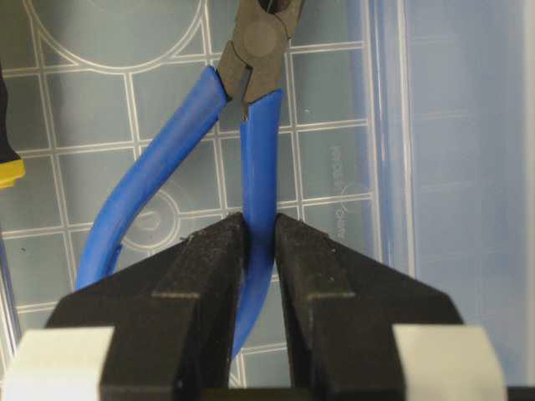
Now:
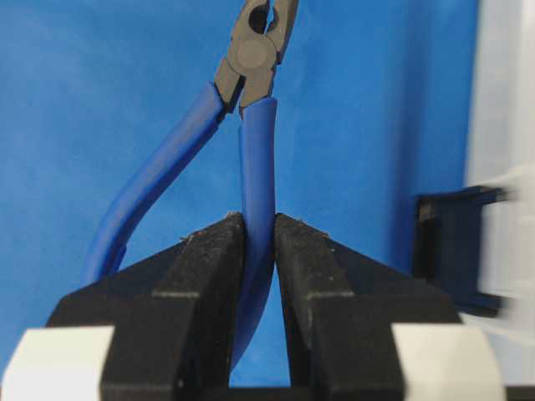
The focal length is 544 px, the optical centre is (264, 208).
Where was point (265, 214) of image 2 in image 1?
moved
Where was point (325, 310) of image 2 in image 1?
on the gripper
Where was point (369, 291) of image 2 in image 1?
on the gripper
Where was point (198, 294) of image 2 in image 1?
on the gripper
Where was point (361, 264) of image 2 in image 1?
on the gripper
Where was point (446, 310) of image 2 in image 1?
on the gripper
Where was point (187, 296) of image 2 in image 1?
on the gripper
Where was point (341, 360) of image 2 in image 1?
on the gripper
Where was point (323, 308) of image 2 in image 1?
on the gripper
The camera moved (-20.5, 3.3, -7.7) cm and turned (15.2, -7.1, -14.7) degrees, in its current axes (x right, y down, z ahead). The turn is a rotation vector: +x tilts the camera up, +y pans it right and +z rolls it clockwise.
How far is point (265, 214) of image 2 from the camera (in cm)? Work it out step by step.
Match in image 1: it moved, so can't triangulate
Depth ≈ 13.7 cm
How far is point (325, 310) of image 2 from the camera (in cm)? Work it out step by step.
Match in image 1: it moves with the camera, so can't triangulate
Depth ≈ 8.4 cm
